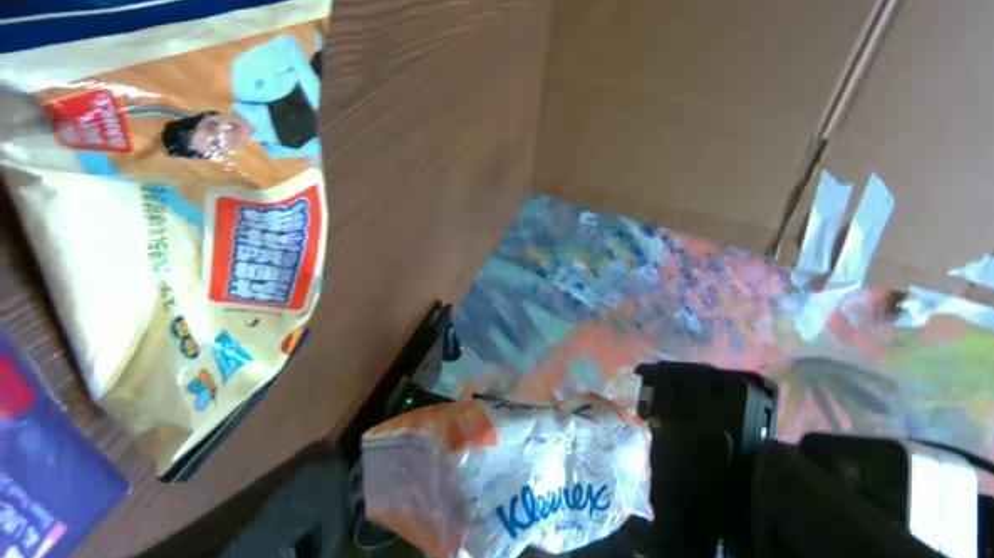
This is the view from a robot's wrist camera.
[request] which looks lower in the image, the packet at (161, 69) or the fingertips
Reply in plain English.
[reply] In the image, the fingertips appear lower than the packet at (161, 69).
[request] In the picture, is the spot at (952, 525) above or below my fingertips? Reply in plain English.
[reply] In the picture, the spot at (952, 525) is below the fingertips.
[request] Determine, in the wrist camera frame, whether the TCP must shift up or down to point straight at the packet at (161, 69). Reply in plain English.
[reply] Needs to go up.
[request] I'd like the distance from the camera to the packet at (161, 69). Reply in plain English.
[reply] About 15.6 cm from the camera.
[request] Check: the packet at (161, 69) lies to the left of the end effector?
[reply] yes
